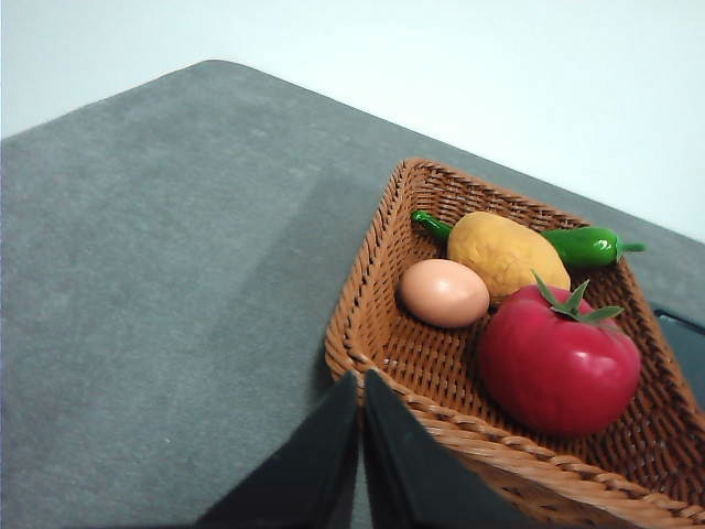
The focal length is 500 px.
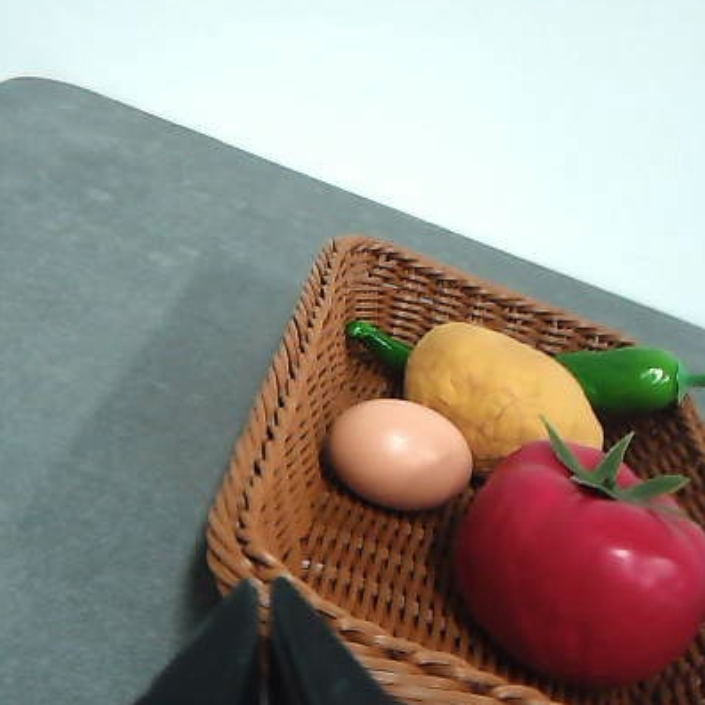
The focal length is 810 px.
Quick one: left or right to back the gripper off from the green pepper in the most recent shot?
left
